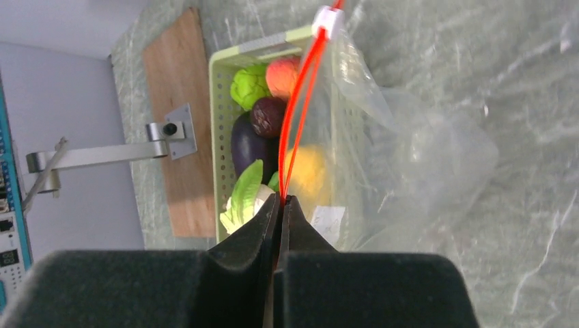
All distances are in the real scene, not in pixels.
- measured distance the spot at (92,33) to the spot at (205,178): 53.7 cm
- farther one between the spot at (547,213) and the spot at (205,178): the spot at (205,178)
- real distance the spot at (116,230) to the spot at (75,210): 11.6 cm
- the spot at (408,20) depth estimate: 32.4 cm
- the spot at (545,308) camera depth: 27.3 cm
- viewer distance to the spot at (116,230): 83.5 cm
